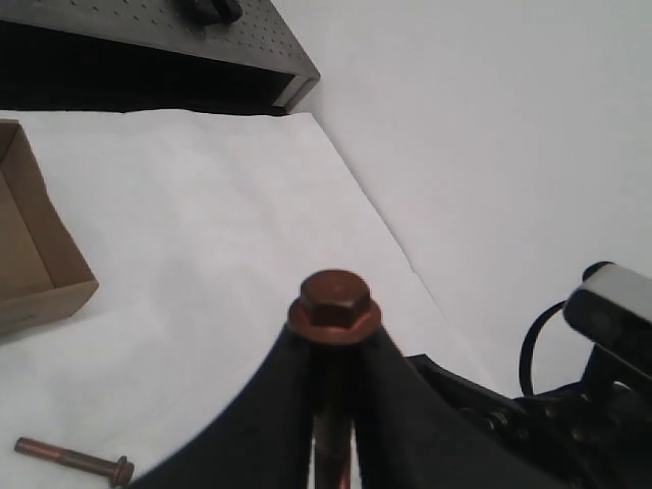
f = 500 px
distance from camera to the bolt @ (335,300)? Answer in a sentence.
It's about 10.0 cm away.
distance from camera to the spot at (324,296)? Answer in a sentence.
It's about 10.1 cm away.
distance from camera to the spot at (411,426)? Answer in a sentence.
It's about 7.3 cm away.
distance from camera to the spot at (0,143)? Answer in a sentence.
It's about 38.0 cm away.
